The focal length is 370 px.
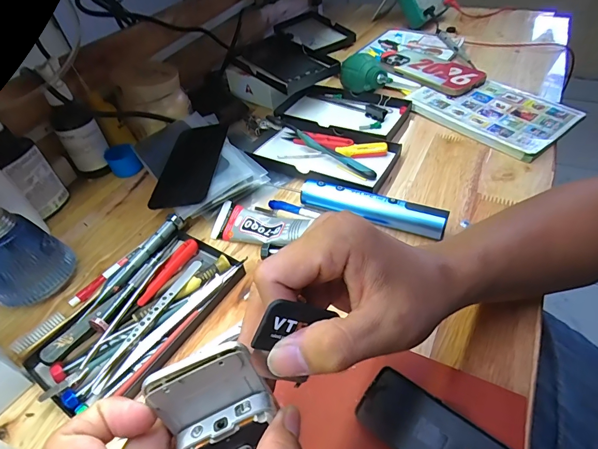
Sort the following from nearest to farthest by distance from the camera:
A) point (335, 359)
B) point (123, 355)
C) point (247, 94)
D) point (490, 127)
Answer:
point (335, 359) < point (123, 355) < point (490, 127) < point (247, 94)

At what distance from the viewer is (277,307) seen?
16.4 cm

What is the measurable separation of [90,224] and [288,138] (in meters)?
0.275

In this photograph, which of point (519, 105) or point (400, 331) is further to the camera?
point (519, 105)

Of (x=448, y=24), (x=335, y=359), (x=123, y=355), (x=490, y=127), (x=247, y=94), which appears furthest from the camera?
(x=448, y=24)

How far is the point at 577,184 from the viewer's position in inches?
12.27

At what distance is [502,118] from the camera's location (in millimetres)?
502

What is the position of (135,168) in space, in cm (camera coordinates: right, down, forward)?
(-21.8, -7.5, 49.4)

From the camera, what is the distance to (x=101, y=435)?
15.5cm

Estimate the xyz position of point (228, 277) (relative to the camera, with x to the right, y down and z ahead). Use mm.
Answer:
(-66, 49, 345)

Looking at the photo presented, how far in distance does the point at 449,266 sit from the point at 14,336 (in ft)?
1.245

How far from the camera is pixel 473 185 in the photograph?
42.5cm

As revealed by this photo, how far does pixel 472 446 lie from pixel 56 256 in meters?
0.394

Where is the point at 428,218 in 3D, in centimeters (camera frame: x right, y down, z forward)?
(12.6, -0.6, 36.0)

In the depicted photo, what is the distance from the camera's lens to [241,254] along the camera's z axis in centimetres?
38.5

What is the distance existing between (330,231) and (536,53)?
2.237 feet

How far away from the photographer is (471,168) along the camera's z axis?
44.6 cm

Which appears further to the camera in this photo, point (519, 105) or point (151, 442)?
point (519, 105)

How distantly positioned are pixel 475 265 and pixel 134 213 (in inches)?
14.99

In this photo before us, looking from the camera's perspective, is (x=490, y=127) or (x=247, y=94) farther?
(x=247, y=94)

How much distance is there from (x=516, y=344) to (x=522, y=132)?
1.007 ft

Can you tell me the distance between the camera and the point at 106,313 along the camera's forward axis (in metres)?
0.326

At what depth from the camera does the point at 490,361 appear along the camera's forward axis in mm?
284
